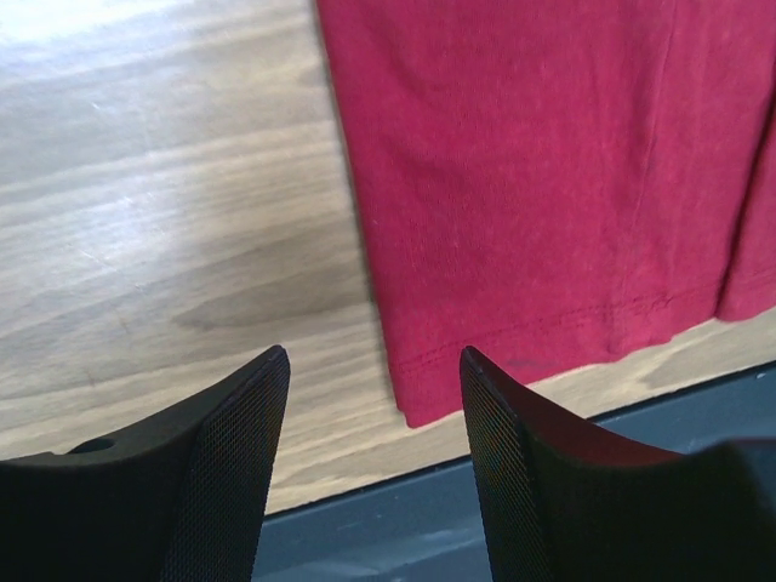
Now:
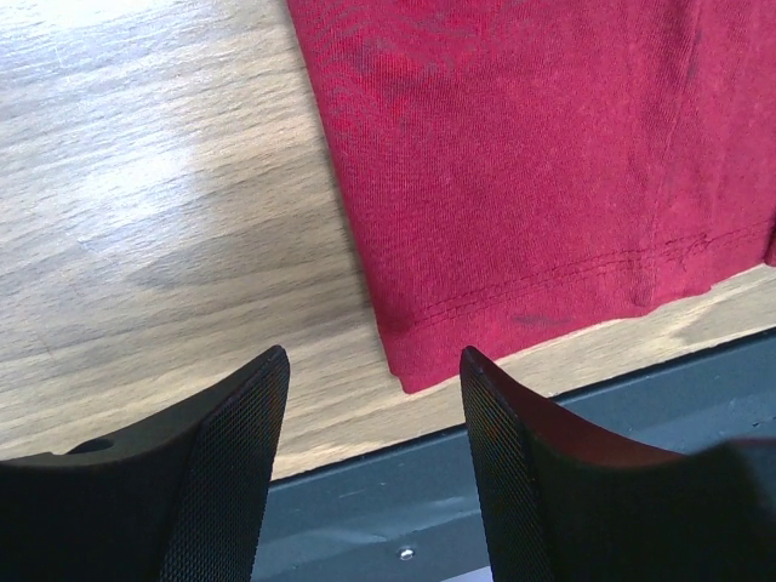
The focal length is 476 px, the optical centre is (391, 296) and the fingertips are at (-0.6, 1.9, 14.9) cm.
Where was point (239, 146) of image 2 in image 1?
[283, 211]
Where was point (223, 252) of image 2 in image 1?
[259, 299]
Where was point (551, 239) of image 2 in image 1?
[538, 295]
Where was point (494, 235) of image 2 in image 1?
[492, 291]
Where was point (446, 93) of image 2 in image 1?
[459, 176]
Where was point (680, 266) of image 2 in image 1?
[646, 319]
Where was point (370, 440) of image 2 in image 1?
[370, 473]
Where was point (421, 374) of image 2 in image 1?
[424, 409]
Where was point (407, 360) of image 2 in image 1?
[412, 396]
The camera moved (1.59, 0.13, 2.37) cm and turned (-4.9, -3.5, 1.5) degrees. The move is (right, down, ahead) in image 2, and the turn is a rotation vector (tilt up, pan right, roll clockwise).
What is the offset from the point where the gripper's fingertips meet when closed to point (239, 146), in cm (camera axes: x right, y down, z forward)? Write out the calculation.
In image 1: (283, 211)
Lens distortion: small
With the camera's turn undone = (283, 211) rotated by (4.9, 3.5, -1.5) degrees = (309, 172)
Parallax in x = 309 - 239 = 70 px
Pixels from centre = 309 - 391 = -82 px
Depth = (focal length * move right - pixels from centre * move ahead) / parallax = (476 * 1.59 - (-82) * 2.37) / 70 = (756.84 - (-194.34)) / 70 = 951.18 / 70 = 13.6 cm
Right of the camera = (x - centre x) * depth / focal length = (239 - 391) * 13.6 / 476 = -4.3 cm
Down from the camera = (y - centre y) * depth / focal length = (146 - 296) * 13.6 / 476 = -4.3 cm
From the fingertips = (right, down, depth) - fingertips = (-4.3, -4.3, 13.6) - (-0.6, 1.9, 14.9) = (-3.7, -6.2, -1.3) cm
Would closing now pinch that exact spot? no
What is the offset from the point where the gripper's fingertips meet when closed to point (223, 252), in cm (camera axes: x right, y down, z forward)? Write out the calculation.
In image 1: (259, 299)
Lens distortion: small
With the camera's turn undone = (259, 299) rotated by (4.9, 3.5, -1.5) degrees = (289, 262)
Parallax in x = 289 - 223 = 66 px
Pixels from centre = 289 - 391 = -102 px
Depth = (focal length * move right - pixels from centre * move ahead) / parallax = (476 * 1.59 - (-102) * 2.37) / 66 = (756.84 - (-241.74)) / 66 = 998.58 / 66 = 15.1 cm
Right of the camera = (x - centre x) * depth / focal length = (223 - 391) * 15.1 / 476 = -5.3 cm
Down from the camera = (y - centre y) * depth / focal length = (252 - 296) * 15.1 / 476 = -1.4 cm
From the fingertips = (right, down, depth) - fingertips = (-5.3, -1.4, 15.1) - (-0.6, 1.9, 14.9) = (-4.7, -3.3, 0.2) cm
Would closing now pinch that exact spot? no
